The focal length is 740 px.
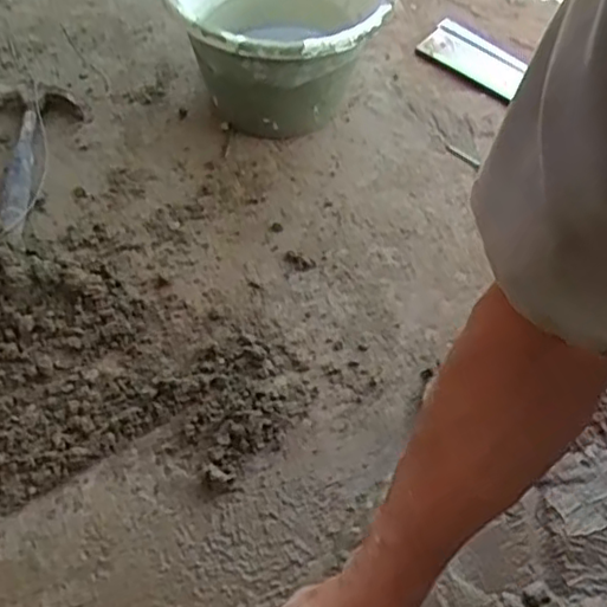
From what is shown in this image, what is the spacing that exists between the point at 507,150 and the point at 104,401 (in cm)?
44.7

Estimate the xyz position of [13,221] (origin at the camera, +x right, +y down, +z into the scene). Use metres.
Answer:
(-0.288, -0.082, 0.751)

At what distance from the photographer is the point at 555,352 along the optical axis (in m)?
0.40

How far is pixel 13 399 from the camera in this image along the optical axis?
0.67 m

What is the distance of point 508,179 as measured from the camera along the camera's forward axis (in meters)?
0.36

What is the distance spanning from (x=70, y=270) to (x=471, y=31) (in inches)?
23.48

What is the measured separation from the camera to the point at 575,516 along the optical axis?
0.61 meters

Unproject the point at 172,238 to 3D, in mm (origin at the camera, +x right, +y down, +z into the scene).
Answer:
(-135, -67, 772)

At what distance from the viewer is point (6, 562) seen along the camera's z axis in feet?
1.97

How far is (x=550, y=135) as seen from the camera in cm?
30.8

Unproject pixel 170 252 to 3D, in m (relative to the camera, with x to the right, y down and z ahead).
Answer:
(-0.134, -0.052, 0.761)

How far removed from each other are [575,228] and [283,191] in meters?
0.52

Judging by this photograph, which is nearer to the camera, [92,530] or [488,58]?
[92,530]

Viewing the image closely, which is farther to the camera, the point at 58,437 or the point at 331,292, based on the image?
the point at 331,292

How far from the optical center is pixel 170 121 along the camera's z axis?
2.825 ft

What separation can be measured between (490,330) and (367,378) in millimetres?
294

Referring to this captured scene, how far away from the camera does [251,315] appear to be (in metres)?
0.72

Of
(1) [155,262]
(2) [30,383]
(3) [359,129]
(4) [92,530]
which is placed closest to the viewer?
(4) [92,530]

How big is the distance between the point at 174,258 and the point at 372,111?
1.003ft

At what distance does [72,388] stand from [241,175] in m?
0.29

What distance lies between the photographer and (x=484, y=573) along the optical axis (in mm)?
583

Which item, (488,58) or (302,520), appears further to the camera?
(488,58)

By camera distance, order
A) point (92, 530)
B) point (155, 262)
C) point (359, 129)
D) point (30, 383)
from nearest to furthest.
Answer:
point (92, 530) < point (30, 383) < point (155, 262) < point (359, 129)
